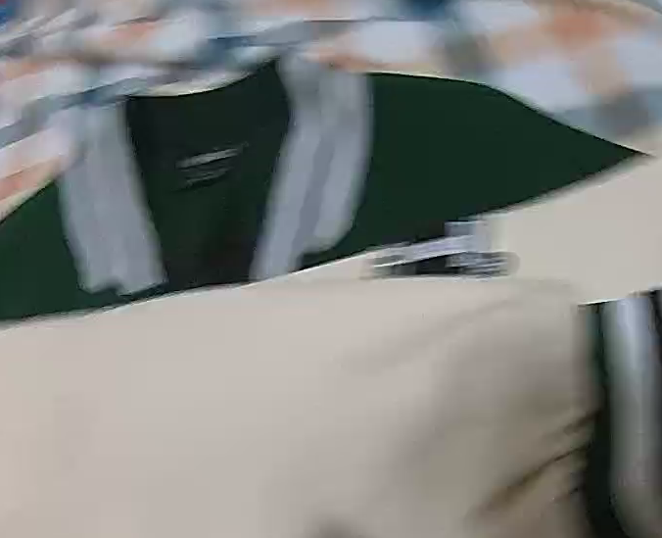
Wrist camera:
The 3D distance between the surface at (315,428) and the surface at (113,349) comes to 11.5 centimetres.
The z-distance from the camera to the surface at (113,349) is 27.3 centimetres.
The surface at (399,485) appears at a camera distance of 20.1 centimetres.
